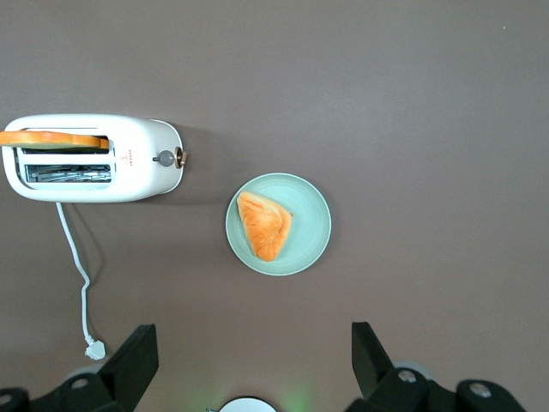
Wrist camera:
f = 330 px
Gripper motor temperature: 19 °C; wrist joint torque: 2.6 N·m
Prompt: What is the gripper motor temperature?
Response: 19 °C

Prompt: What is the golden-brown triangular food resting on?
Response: A pale green plate

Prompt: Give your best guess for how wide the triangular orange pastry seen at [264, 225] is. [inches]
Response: 3.8 inches

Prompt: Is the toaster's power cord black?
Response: No, the toaster's power cord is white.

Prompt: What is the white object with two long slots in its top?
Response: A toaster

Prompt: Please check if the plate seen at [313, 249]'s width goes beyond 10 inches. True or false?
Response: false

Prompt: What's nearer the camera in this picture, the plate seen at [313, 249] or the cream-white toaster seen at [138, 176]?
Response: the cream-white toaster

